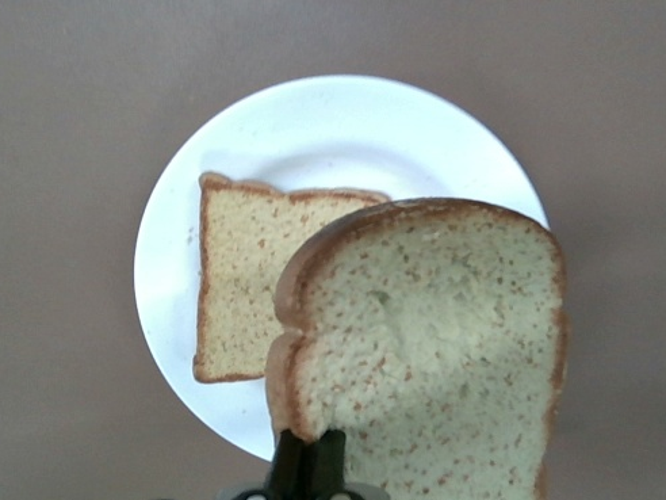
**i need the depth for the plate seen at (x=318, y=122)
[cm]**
Around 27.0 cm

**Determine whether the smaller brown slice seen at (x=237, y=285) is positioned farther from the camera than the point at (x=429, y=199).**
Yep

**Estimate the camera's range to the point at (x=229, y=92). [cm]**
Around 29.1 cm

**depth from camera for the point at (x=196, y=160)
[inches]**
Around 10.6 in

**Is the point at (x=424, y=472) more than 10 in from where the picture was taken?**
Nope

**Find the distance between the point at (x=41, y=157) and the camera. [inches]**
Around 12.0 in

